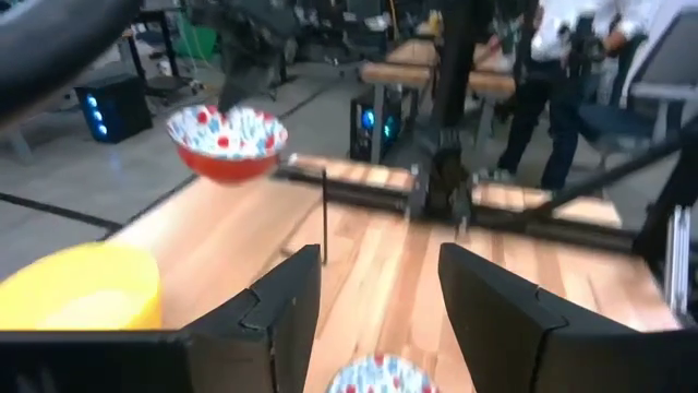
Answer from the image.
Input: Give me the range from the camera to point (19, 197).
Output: 2.38 metres.
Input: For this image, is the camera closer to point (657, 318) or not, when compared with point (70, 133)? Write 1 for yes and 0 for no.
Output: 1
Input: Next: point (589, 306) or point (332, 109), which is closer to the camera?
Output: Point (589, 306).
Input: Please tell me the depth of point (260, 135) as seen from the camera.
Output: 0.40 metres.
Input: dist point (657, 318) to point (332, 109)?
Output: 3.66 metres.
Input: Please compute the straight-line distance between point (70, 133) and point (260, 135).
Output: 3.90 metres.
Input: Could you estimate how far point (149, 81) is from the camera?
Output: 4.16 metres.
